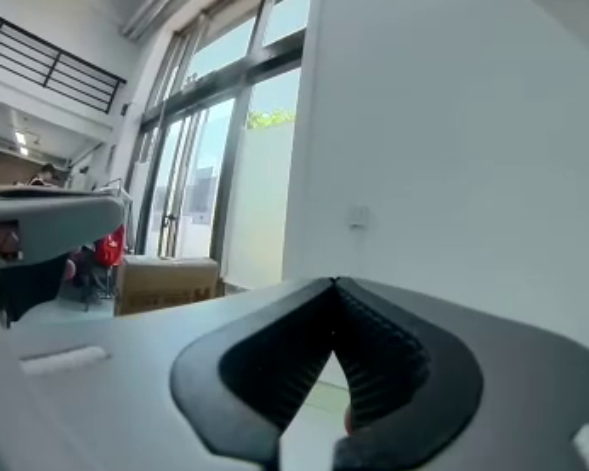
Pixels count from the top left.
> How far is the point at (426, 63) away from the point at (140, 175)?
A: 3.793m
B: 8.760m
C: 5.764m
A
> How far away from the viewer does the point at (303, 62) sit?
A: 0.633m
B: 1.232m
B
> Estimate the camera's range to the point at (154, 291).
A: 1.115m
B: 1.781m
A
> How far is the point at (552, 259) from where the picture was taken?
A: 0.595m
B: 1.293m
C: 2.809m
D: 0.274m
A
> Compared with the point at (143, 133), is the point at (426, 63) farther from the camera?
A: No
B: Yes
A
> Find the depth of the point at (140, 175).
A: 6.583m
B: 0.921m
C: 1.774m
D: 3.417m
D
